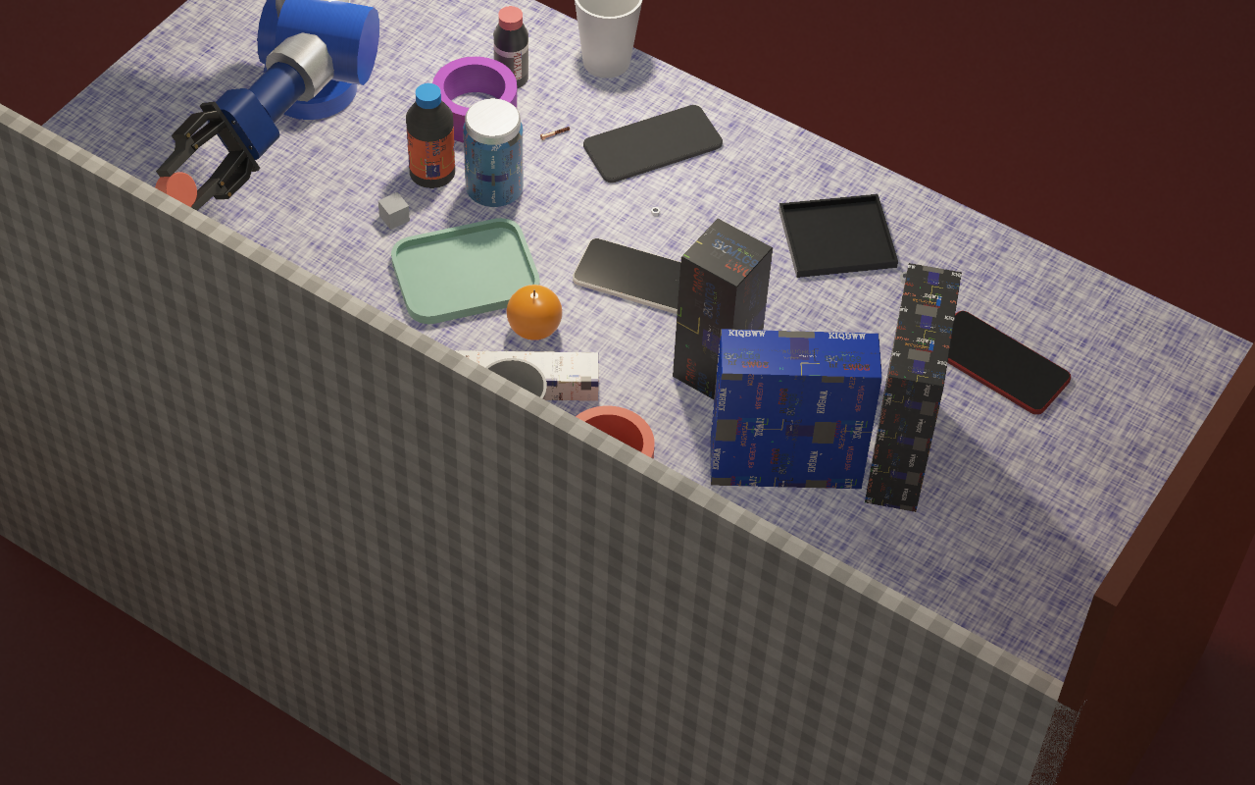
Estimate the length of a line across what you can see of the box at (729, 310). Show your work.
True span ~ 9.8 cm
Opposite edges: (677, 304), (764, 314)
Apparent span = sqrt((764 - 677)**2 + (314 - 304)**2) = 88 px
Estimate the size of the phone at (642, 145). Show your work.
True span ~ 15.9 cm
Opposite edges: (593, 162), (711, 124)
Apparent span = sqrt((711 - 593)**2 + (162 - 124)**2) = 124 px
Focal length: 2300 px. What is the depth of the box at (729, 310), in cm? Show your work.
Distance = focal length * true span / apparent span = 2300 * 9.8 / 88 = 256.1 cm
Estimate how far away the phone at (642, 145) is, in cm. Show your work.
Distance = focal length * true span / apparent span = 2300 * 15.9 / 124 = 294.9 cm
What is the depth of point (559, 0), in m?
3.90
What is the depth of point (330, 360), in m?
2.32
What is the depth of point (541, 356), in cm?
258.1
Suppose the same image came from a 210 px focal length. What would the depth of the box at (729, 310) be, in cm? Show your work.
Distance = focal length * true span / apparent span = 210 * 9.8 / 88 = 23.4 cm
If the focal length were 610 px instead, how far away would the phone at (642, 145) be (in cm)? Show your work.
Distance = focal length * true span / apparent span = 610 * 15.9 / 124 = 78.2 cm
